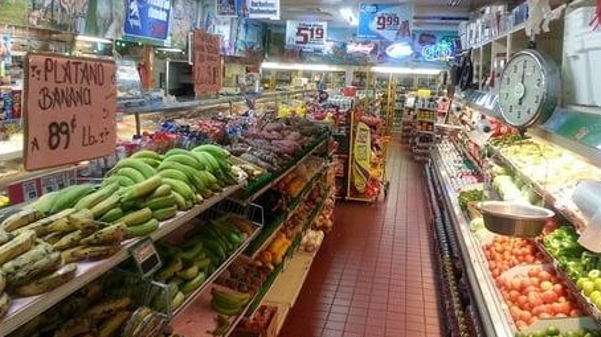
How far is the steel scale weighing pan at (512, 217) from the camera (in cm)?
264.3
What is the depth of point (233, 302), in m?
3.351
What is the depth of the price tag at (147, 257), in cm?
209.4
